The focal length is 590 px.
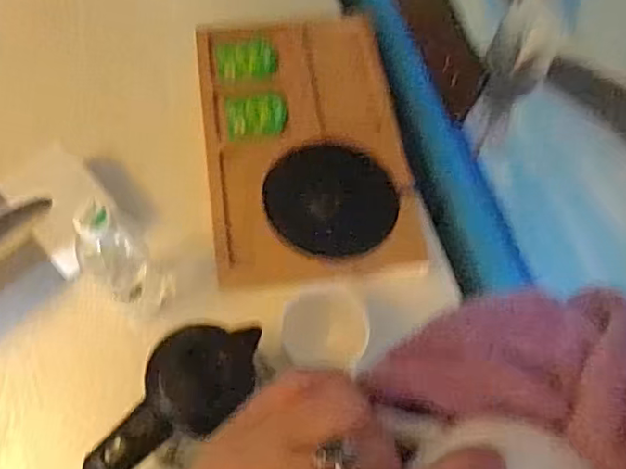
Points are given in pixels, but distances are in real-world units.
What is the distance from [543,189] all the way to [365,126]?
0.223 meters

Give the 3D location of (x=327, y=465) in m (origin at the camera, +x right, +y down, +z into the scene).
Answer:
(0.003, 0.074, 0.194)

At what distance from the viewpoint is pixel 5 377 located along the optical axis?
57.4 cm

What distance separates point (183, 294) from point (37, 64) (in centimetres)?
39.1

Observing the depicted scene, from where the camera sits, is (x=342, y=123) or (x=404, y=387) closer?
(x=404, y=387)

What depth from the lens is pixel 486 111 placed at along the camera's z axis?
2.059ft

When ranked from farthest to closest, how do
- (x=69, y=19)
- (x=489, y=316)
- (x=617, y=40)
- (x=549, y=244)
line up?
(x=69, y=19), (x=549, y=244), (x=617, y=40), (x=489, y=316)

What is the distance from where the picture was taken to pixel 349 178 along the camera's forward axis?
684 millimetres

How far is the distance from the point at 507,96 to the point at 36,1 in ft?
2.085

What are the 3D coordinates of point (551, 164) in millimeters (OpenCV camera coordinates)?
(209, -64, 558)

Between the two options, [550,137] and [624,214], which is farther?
[550,137]

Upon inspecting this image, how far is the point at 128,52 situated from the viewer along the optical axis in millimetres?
765

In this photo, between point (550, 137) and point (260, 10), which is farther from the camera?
point (260, 10)

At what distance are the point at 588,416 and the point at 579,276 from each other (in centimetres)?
35.5

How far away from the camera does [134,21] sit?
780mm

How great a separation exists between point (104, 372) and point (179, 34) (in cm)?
45.4

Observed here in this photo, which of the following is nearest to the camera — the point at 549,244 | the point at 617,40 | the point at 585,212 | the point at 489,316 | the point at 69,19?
the point at 489,316

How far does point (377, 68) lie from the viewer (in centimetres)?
75.5

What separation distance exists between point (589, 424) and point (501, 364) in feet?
0.113

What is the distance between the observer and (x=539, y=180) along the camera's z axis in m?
0.578

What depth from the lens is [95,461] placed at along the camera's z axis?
0.417 meters

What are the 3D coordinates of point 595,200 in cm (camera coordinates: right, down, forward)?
(22.8, -2.9, 52.0)

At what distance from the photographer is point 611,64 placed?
46.7 cm
